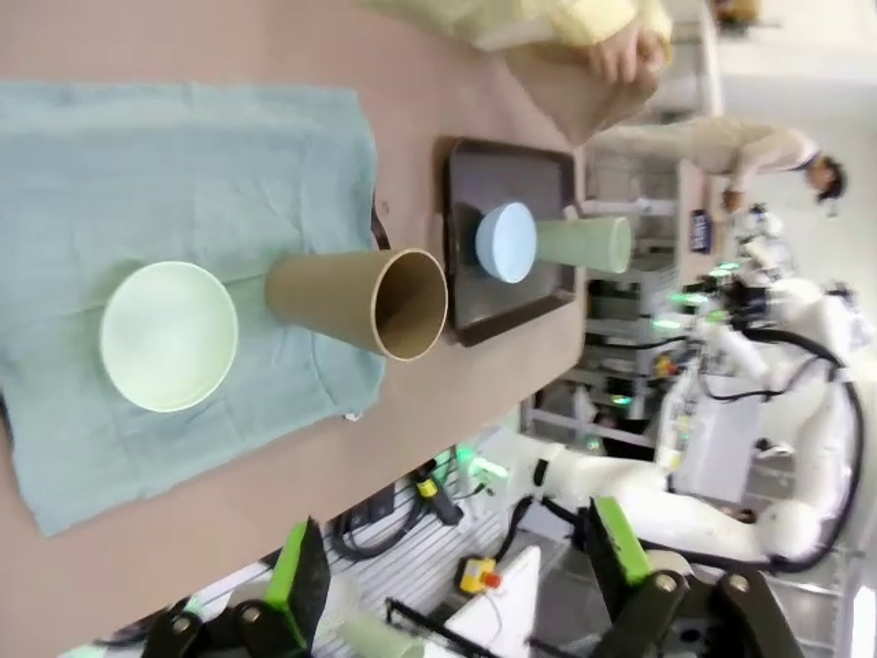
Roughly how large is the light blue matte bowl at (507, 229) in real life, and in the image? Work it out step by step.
Real size ≈ 11.0 cm
Opposite edges: (506, 204), (506, 281)
Size in the image = 281 - 204 = 77 px
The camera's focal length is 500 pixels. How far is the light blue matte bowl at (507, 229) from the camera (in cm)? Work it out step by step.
Distance = focal length × real size / size in the image = 500 × 11.0 / 77 = 71.4 cm
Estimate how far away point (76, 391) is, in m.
0.322
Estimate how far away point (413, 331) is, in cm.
40.8
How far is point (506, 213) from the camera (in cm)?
67.3
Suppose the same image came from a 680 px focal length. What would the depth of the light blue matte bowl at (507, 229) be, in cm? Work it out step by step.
Distance = focal length × real size / size in the image = 680 × 11.0 / 77 = 97.1 cm
